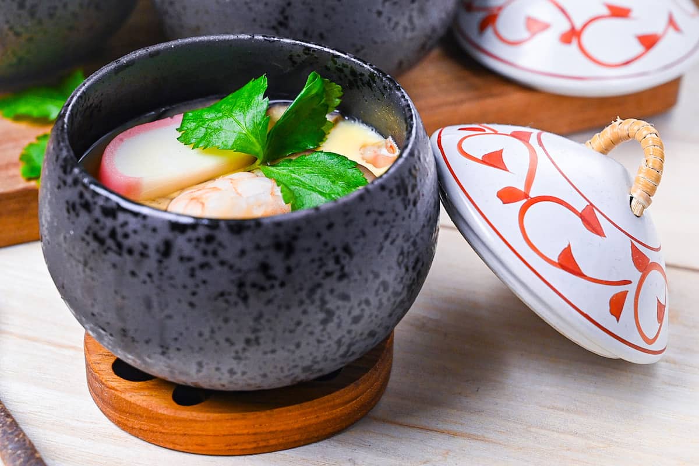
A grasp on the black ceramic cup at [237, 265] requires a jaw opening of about 3.5 inches.
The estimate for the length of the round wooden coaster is 2.7 inches.
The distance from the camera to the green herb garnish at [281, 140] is 12.9 inches.
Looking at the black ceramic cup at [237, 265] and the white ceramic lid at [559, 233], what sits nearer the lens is the black ceramic cup.
